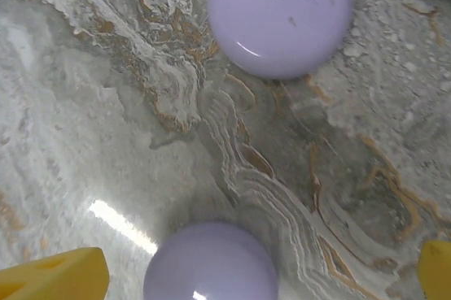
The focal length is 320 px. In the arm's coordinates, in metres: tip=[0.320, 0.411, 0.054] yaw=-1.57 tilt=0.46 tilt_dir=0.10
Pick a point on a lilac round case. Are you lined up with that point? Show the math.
Lilac round case: at (212, 279)
Going straight down, the gripper lands at: (267, 228)
Gap right in the picture: about -0.018 m
Gap up in the picture: about -0.013 m
Picture right, in the arm's axes = (cos(yaw), sin(yaw)) = (cos(-1.57), sin(-1.57)) = (0.001, -1.000)
Picture up, in the arm's axes = (-sin(yaw), cos(yaw)) = (1.000, 0.001)
Move = gap right * picture right + gap up * picture up = -0.018 * (0.001, -1.000) + (-0.013) * (1.000, 0.001) = (-0.013, 0.018) m
Target = tip + move = (0.320, 0.411) + (-0.013, 0.018) = (0.307, 0.429) m
Distance to move = sqrt((-0.013)^2 + 0.018^2) = 0.022 m
Lined up (within 0.02 m)? 0.022 >= 0.02, so no
